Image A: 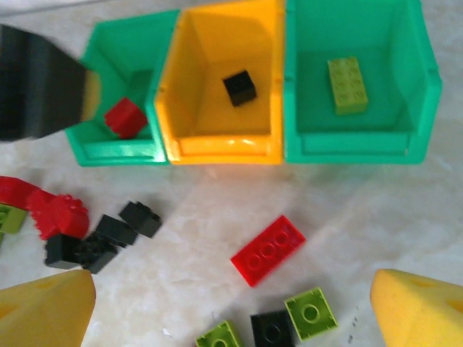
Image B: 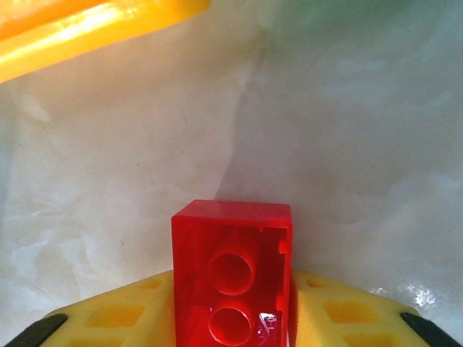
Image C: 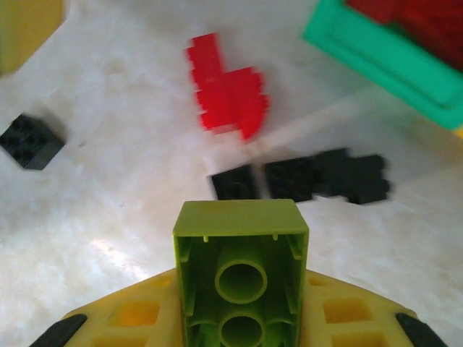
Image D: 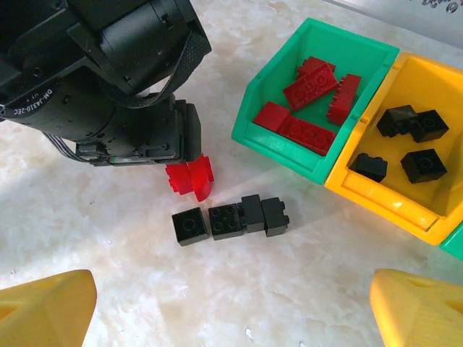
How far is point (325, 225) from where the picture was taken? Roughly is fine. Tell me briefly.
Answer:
Along the camera's viewing axis, point (325, 225) is 32 centimeters out.
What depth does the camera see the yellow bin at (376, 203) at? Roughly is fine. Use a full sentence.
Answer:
From where the picture was taken, the yellow bin at (376, 203) is about 29 centimeters away.
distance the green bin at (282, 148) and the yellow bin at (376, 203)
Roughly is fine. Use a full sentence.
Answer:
The distance separating the green bin at (282, 148) and the yellow bin at (376, 203) is roughly 11 centimeters.
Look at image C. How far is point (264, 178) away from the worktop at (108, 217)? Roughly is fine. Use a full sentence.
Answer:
The actual distance between point (264, 178) and the worktop at (108, 217) is close to 13 centimeters.
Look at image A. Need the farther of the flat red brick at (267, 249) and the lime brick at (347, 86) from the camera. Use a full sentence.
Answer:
Ranking the flat red brick at (267, 249) and the lime brick at (347, 86) by depth, the farther comes out as the lime brick.
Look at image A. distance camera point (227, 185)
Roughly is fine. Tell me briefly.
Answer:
The camera's distance to point (227, 185) comes out to 31 centimeters.
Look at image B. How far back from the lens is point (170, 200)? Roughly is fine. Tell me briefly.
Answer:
Point (170, 200) sits 10 centimeters from the camera.
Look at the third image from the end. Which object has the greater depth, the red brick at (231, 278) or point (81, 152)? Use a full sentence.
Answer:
Depth comparison of the red brick at (231, 278) and point (81, 152): the farther is point (81, 152).
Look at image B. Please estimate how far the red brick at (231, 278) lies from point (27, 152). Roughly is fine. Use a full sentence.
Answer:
The Euclidean distance from the red brick at (231, 278) to point (27, 152) measures 10 centimeters.
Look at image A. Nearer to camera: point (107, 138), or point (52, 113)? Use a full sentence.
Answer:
Between point (107, 138) and point (52, 113), the lens is nearest to point (52, 113).
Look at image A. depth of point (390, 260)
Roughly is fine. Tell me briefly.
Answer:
Point (390, 260) lies at roughly 25 centimeters from the camera.
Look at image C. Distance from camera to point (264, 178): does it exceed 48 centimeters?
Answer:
nope
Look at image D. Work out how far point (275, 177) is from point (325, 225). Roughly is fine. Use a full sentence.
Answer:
A straight line from point (275, 177) to point (325, 225) would be 8 centimeters long.
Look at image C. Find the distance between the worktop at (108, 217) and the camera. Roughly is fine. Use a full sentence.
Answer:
Relative to the camera, the worktop at (108, 217) sits at a depth of 23 centimeters.
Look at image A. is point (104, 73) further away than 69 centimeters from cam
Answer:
nope
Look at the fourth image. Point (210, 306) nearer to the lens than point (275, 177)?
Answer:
yep
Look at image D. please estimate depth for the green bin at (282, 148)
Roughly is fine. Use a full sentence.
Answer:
The camera is separated from the green bin at (282, 148) by 32 centimeters.
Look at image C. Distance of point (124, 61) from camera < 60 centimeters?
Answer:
yep
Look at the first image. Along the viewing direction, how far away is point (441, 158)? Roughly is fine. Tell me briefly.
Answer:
Looking through the camera, point (441, 158) is about 27 centimeters away.
